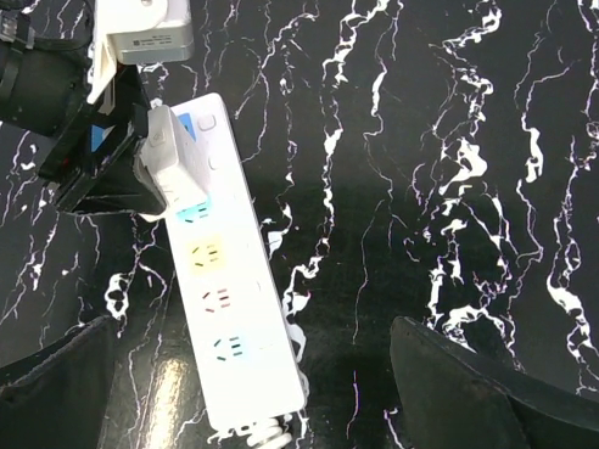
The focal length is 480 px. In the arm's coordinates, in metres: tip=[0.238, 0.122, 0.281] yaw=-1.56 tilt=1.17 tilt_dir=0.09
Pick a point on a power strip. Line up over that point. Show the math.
Power strip: at (246, 365)
Spot straight below the gripper: (319, 381)
Error right in the image ~ -0.055 m
Error up in the image ~ 0.012 m
Image right, in the arm's axes = (cos(yaw), sin(yaw)) = (cos(-1.56), sin(-1.56)) = (0.011, -1.000)
Image up, in the arm's axes = (-sin(yaw), cos(yaw)) = (1.000, 0.011)
Move = error right * image right + error up * image up = -0.055 * (0.011, -1.000) + 0.012 * (1.000, 0.011) = (0.011, 0.055) m
New position = tip + move = (0.238, 0.122) + (0.011, 0.055) = (0.249, 0.177) m
Distance to move = sqrt(0.011**2 + 0.055**2) = 0.056 m
Lined up already (within 0.02 m)? 0.056 >= 0.02, so no
